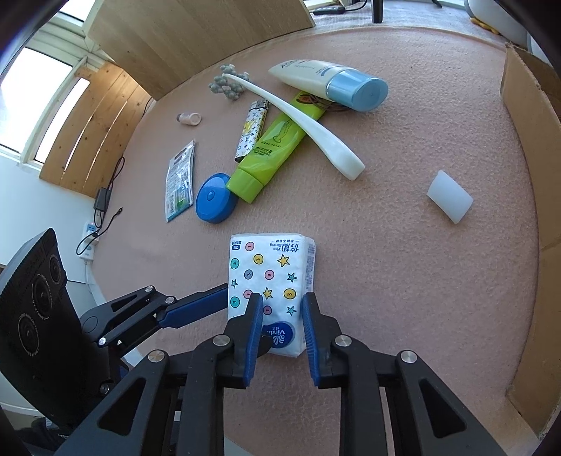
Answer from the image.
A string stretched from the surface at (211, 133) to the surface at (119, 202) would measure 334 millimetres.
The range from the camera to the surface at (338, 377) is 63 millimetres.
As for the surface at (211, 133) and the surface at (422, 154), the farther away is the surface at (211, 133).
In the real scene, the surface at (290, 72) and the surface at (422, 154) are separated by 142 millimetres, point to point.
